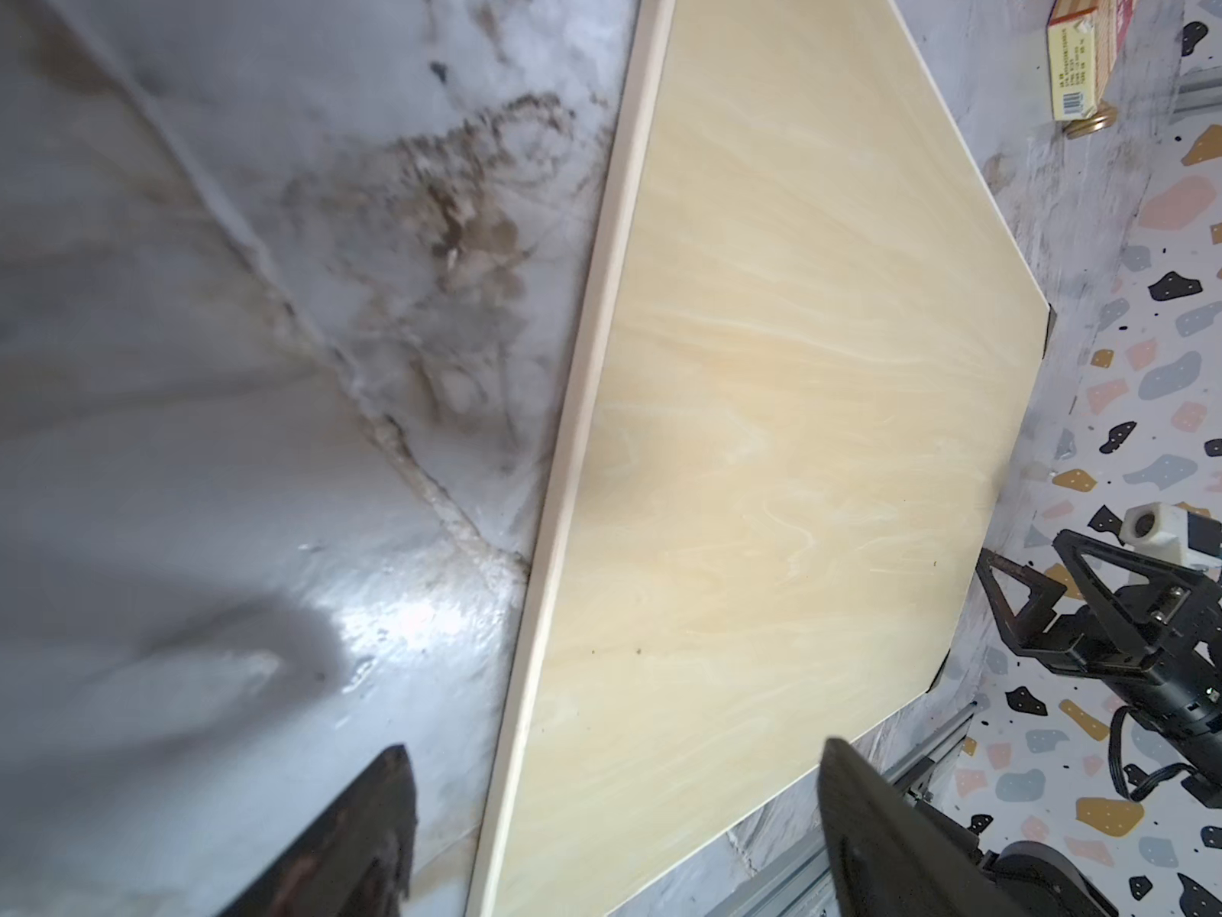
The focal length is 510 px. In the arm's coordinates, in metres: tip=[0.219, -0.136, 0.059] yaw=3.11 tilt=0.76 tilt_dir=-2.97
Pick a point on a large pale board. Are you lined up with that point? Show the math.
Large pale board: at (809, 354)
Where the gripper would land if lowered vertically: (491, 639)
Offset right in the picture ≈ 0.131 m
Offset up in the picture ≈ 0.055 m
Picture right, in the arm's axes = (cos(yaw), sin(yaw)) = (cos(3.11), sin(3.11)) = (-1.000, 0.032)
Picture up, in the arm's axes = (-sin(yaw), cos(yaw)) = (-0.032, -1.000)
Move = offset right × picture right + offset up × picture up = 0.131 × (-1.000, 0.032) + 0.055 × (-0.032, -1.000) = (-0.133, -0.051) m
Goal = tip + move = (0.219, -0.136) + (-0.133, -0.051) = (0.086, -0.187) m
Distance to move = √((-0.133)² + (-0.051)²) = 0.142 m
Lined up (within 0.02 m)? 0.142 ≥ 0.02, so no
